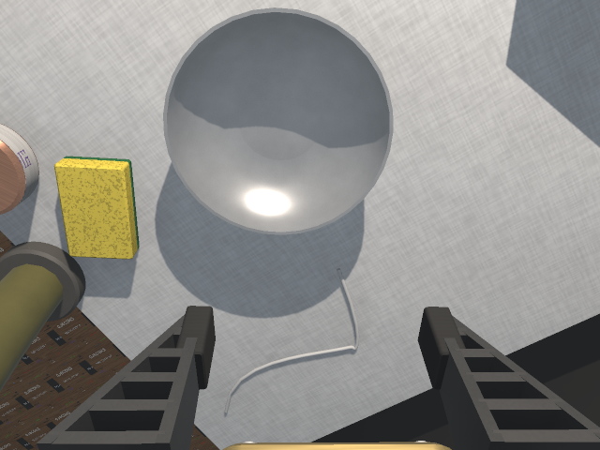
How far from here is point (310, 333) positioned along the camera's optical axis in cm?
56.5

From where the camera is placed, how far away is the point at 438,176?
0.483 m

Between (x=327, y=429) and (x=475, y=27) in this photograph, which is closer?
(x=475, y=27)

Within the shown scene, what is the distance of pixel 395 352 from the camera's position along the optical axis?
579 mm

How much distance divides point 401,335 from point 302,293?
12.9cm

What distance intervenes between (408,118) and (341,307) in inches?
8.69

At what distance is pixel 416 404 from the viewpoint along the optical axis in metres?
0.764

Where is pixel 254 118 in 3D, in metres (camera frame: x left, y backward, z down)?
(0.042, -0.452, -0.098)

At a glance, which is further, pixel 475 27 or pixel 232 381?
pixel 232 381

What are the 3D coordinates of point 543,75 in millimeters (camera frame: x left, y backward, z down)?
(-219, -441, -135)

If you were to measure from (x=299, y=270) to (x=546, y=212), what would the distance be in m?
0.261

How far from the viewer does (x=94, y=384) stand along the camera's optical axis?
182.2cm

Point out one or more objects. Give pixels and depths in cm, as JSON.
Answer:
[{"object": "sponge", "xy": [97, 206], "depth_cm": 46.6}, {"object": "bowl", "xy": [277, 121], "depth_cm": 45.3}]

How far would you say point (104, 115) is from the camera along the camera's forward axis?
0.454 metres

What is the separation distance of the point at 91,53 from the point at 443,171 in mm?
342

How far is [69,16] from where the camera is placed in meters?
0.417

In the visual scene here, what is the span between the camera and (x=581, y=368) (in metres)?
0.660

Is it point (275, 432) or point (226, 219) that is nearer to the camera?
point (226, 219)
